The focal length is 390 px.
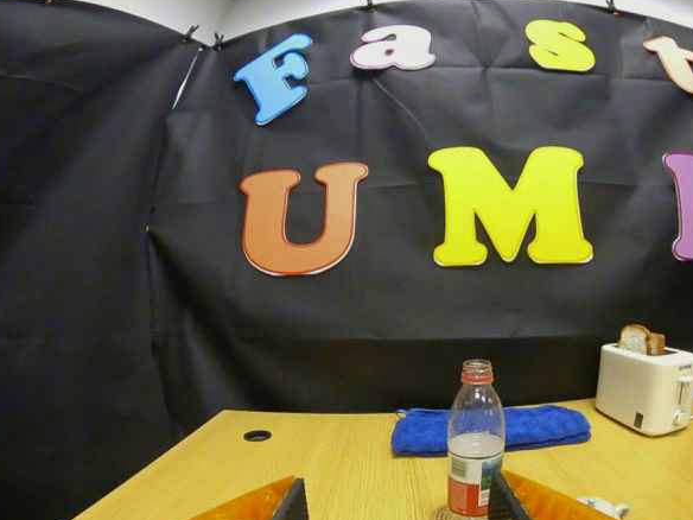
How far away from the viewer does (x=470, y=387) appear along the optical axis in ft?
1.009

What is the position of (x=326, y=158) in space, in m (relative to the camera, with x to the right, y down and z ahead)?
(-0.051, -0.269, 0.857)

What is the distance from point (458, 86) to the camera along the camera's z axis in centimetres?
81.0

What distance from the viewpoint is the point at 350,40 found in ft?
3.034

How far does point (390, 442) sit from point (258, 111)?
0.932 metres

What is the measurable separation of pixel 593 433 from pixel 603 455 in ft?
0.290

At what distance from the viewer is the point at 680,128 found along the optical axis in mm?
641

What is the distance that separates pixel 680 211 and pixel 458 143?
1.771 ft

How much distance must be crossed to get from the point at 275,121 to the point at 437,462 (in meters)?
0.921

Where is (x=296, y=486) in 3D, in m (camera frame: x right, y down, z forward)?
(-0.024, 0.099, 0.124)

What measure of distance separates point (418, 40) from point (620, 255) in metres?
0.811

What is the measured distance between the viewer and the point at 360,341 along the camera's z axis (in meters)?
0.740

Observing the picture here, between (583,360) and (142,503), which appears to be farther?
(583,360)

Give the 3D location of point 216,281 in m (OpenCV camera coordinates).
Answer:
(-0.293, 0.046, 0.820)

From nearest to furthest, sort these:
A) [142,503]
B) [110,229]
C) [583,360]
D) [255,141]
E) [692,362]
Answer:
[142,503] < [692,362] < [583,360] < [110,229] < [255,141]

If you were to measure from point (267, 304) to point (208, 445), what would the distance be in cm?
35.4

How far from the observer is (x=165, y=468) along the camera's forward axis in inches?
17.26

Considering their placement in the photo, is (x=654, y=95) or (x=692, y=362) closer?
(x=692, y=362)

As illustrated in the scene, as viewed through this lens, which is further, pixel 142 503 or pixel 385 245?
pixel 385 245

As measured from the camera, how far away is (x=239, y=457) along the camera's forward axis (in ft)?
1.636

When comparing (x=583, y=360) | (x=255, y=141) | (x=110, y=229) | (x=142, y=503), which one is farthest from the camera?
(x=255, y=141)

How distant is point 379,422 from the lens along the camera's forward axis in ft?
2.163

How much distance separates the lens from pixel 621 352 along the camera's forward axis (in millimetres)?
549
